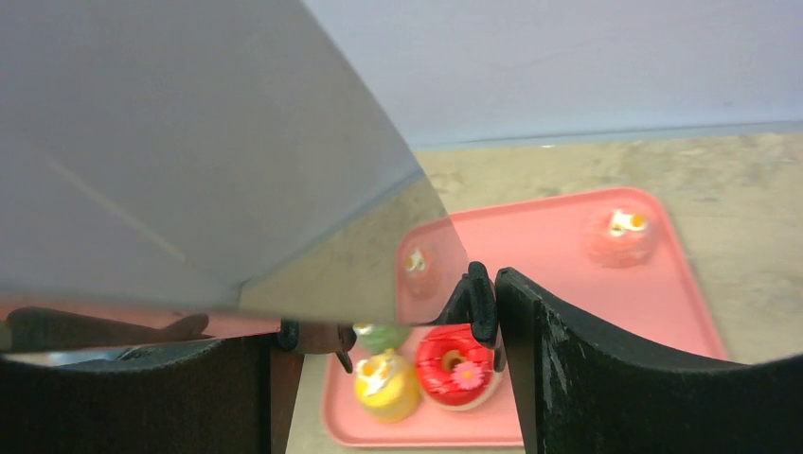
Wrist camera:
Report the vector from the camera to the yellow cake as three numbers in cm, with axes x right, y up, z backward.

(-1.8, -11.6, -31.8)

